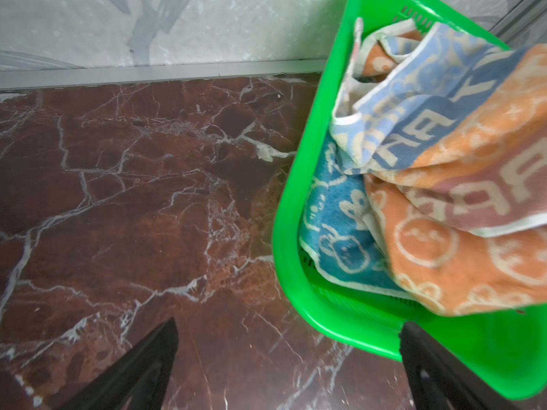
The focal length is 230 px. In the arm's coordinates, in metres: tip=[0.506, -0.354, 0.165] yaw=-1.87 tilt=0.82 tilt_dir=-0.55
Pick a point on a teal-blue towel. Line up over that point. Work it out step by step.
Teal-blue towel: at (340, 227)
Spot straight below the gripper: (246, 308)
Offset right in the picture ≈ 0.099 m
Offset up in the picture ≈ 0.077 m
Picture right, in the arm's axes = (cos(yaw), sin(yaw)) = (cos(-1.87), sin(-1.87)) = (-0.295, -0.956)
Picture up, in the arm's axes = (-sin(yaw), cos(yaw)) = (0.956, -0.295)
Move = offset right × picture right + offset up × picture up = 0.099 × (-0.295, -0.956) + 0.077 × (0.956, -0.295) = (0.044, -0.117) m
Goal = tip + move = (0.506, -0.354) + (0.044, -0.117) = (0.550, -0.471) m
Distance to move = √(0.044² + (-0.117)²) = 0.125 m
Lined up before moving (within 0.02 m)? 0.125 ≥ 0.02, so no
